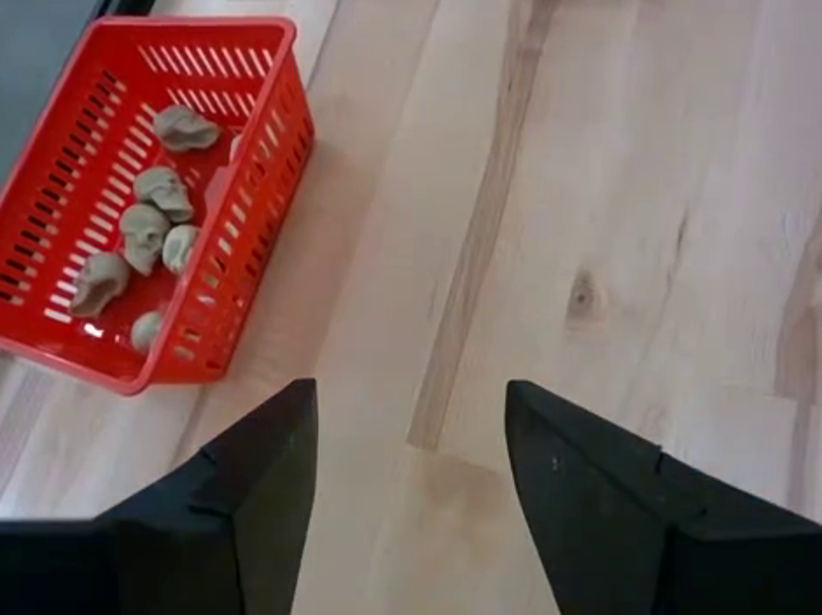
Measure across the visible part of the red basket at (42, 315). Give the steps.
Real size ≈ 11.5 cm
Edge pixels: (30, 140), (276, 235)
Size in the image = √((276 − 30)² + (235 − 140)²) = 264 px
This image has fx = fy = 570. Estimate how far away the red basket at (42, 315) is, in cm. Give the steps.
Distance = focal length × real size ÷ size in the image = 570 × 11.5 ÷ 264 = 24.8 cm
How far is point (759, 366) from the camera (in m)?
0.178
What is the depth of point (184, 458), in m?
0.235
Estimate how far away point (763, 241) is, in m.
0.189
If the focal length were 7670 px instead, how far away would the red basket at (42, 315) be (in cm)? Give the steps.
Distance = focal length × real size ÷ size in the image = 7670 × 11.5 ÷ 264 = 334.1 cm
